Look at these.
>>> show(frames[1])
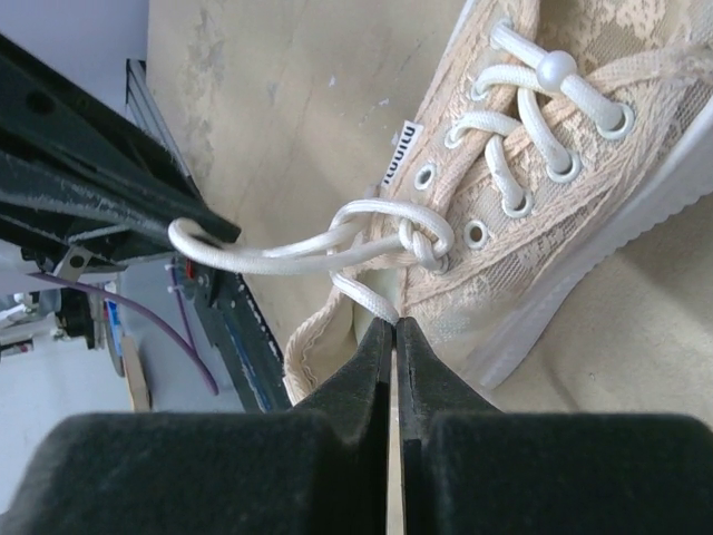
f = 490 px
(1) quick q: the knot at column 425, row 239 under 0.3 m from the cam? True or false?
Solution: true
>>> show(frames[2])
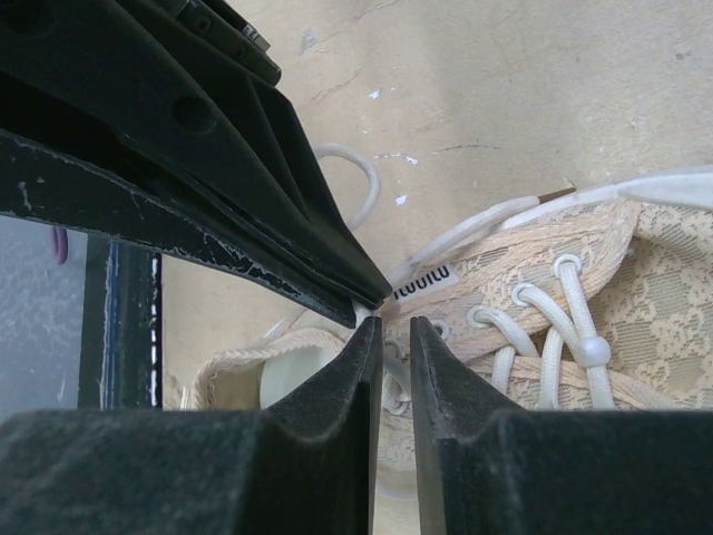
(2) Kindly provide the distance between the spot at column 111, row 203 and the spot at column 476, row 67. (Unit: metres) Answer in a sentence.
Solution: Measured in 3D, the distance from the spot at column 111, row 203 to the spot at column 476, row 67 is 0.190 m.
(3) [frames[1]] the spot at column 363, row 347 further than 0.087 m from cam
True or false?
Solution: true
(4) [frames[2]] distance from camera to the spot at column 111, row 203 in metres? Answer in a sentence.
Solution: The z-distance from the camera to the spot at column 111, row 203 is 0.115 m.
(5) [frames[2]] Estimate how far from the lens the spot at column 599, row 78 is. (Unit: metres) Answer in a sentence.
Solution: The range from the camera to the spot at column 599, row 78 is 0.197 m.
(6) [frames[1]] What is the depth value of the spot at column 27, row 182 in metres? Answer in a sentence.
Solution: The spot at column 27, row 182 is at a depth of 0.183 m.
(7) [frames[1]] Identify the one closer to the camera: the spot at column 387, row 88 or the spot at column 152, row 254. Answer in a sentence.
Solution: When the spot at column 387, row 88 and the spot at column 152, row 254 are compared by distance to the camera, the closer is the spot at column 152, row 254.
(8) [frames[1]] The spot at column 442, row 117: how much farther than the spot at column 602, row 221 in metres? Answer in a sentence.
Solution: With the spot at column 602, row 221 set to zero depth, the spot at column 442, row 117 sits at 0.030 m.
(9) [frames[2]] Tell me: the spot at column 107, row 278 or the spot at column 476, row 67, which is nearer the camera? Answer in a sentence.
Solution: The spot at column 107, row 278 and the spot at column 476, row 67 differ in depth, and the closer of them is the spot at column 476, row 67.
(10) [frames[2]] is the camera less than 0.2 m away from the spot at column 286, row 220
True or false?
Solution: true
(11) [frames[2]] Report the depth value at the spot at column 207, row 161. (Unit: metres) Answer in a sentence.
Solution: From the lens, the spot at column 207, row 161 is about 0.116 m away.
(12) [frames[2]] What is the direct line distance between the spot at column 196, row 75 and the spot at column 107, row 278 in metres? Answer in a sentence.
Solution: Between the spot at column 196, row 75 and the spot at column 107, row 278, the distance is 0.357 m.
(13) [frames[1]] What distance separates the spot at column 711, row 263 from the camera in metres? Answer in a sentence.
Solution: The z-distance from the camera to the spot at column 711, row 263 is 0.140 m.
